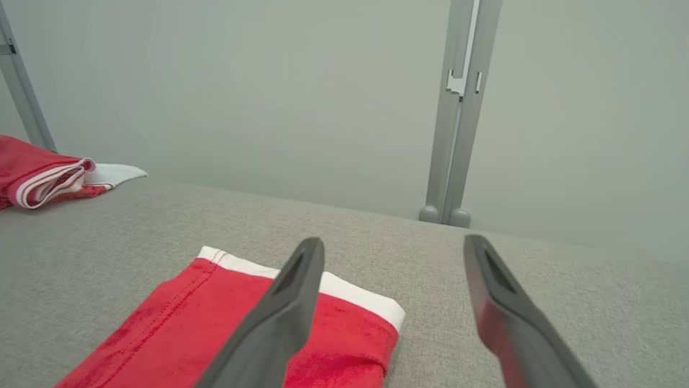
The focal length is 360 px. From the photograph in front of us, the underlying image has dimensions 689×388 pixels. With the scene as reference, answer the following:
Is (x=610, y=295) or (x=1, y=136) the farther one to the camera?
(x=1, y=136)

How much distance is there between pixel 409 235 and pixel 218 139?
563 millimetres

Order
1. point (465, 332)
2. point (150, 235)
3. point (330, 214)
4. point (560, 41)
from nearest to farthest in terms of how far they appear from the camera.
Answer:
point (465, 332) < point (150, 235) < point (330, 214) < point (560, 41)

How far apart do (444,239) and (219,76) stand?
1.900ft

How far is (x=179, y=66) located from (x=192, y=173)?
237 mm

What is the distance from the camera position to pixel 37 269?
1.080 feet

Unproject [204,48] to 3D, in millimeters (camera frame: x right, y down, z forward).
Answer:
(-269, -279, 729)

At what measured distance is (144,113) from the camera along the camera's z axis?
841 millimetres

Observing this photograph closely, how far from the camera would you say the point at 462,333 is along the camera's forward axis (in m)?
0.26

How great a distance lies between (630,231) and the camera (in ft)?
2.01

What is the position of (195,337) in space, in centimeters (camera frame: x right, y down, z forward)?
(-8.9, 8.6, 21.6)

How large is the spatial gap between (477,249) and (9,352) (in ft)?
1.07

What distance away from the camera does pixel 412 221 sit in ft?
1.42

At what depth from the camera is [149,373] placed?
195 mm

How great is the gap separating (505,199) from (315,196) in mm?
395

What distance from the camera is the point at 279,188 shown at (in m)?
0.81

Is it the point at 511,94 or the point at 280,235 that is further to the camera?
the point at 511,94

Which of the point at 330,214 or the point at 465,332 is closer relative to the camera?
the point at 465,332

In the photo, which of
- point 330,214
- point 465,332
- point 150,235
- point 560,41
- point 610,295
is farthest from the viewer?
point 560,41

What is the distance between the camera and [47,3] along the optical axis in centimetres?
79.6

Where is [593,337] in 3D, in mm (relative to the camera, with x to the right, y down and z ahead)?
(196, 113, 254)

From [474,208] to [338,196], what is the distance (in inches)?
11.26

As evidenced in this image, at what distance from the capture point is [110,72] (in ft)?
2.70
